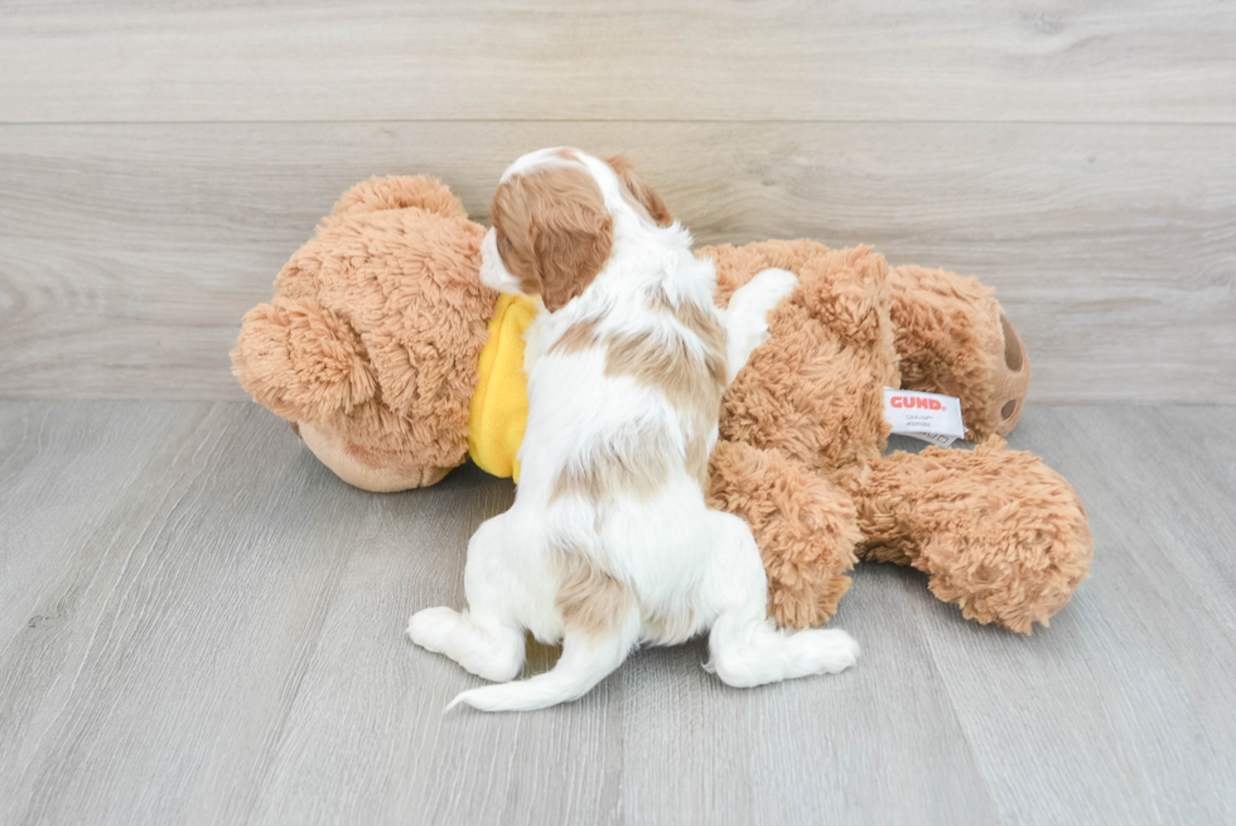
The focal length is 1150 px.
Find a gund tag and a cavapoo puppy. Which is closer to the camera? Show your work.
Gund tag: at (923, 415), depth: about 69.3 cm
Cavapoo puppy: at (616, 452), depth: about 55.6 cm
Compare the depths: 55.6 < 69.3
Closer: cavapoo puppy
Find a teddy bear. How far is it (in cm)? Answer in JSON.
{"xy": [786, 410], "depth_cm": 64.5}
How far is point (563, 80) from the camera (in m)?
0.704
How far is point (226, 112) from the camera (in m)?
0.721
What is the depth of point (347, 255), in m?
0.643
